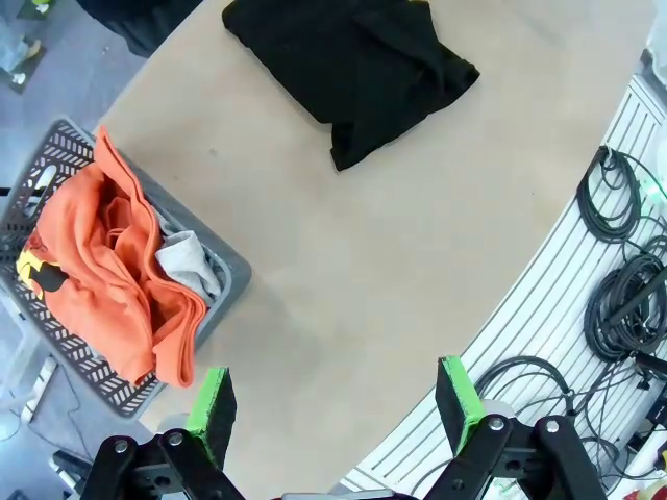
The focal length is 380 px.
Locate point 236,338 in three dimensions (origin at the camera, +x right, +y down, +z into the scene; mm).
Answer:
(-123, 110, 459)

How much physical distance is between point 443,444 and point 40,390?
5.954 feet

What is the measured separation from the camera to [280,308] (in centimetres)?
45.7

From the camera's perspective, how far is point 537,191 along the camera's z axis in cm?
44.8

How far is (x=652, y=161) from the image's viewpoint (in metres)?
0.578

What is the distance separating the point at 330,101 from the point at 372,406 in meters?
0.380

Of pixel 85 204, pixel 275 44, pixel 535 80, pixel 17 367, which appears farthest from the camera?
pixel 17 367

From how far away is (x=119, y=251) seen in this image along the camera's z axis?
1.103 feet

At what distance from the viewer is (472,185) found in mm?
450

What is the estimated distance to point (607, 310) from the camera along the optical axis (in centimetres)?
57.6

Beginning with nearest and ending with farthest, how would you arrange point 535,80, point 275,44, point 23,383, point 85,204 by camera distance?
1. point 85,204
2. point 275,44
3. point 535,80
4. point 23,383

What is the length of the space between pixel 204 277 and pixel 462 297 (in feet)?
1.004

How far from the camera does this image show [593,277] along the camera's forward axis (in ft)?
1.934

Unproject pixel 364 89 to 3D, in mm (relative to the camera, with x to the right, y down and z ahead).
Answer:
(36, -186, 403)

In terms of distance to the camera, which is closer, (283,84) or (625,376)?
(283,84)

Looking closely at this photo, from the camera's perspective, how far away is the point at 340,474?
46.0 centimetres

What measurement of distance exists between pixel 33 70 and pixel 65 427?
1.859 meters

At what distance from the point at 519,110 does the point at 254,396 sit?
52.2cm

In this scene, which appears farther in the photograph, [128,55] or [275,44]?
[128,55]

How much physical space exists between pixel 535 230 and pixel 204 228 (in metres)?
0.423

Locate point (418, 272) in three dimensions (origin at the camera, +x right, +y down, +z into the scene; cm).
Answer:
(10.4, 2.6, 45.3)

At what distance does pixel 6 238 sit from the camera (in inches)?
14.12

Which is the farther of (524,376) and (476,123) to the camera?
(524,376)
